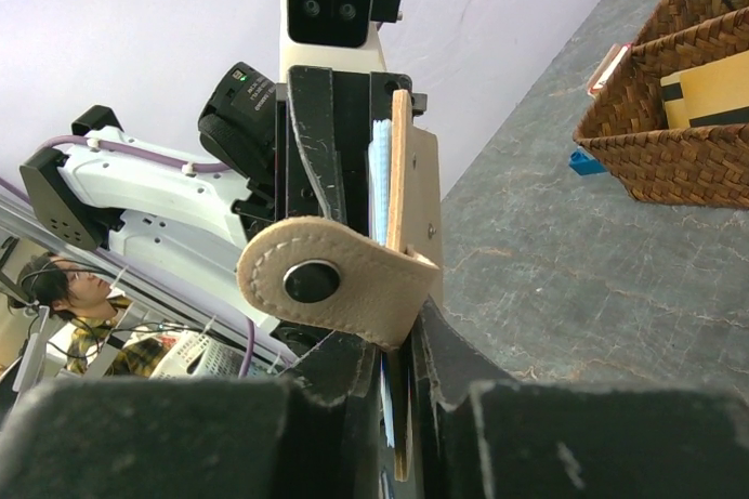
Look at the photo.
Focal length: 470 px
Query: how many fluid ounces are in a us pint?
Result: 16 fluid ounces
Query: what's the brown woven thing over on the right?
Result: a basket
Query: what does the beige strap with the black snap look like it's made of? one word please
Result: leather
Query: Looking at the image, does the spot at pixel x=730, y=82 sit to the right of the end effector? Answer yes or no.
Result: yes
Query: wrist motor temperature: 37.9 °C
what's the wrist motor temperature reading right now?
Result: 37.9 °c
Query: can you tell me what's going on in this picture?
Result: a gripper is holding a beige snap-strap notebook or folder above a grey surface, with a woven basket on the right and a white robot arm and a person in a plaid shirt on the left.
